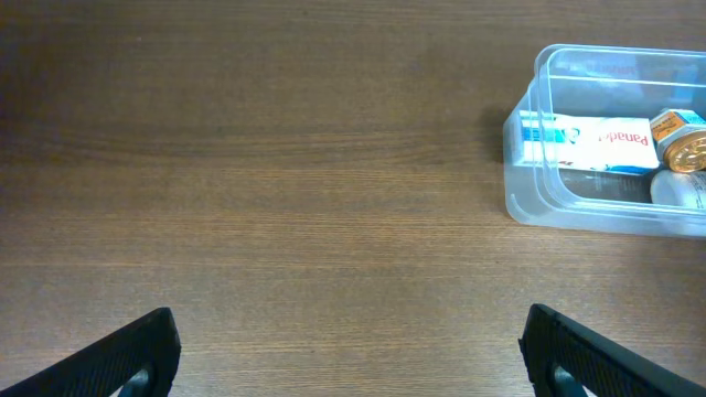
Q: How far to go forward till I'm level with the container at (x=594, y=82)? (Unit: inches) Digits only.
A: 9.7
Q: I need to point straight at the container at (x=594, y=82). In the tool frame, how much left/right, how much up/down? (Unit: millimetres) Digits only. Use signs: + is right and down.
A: (207, -29)
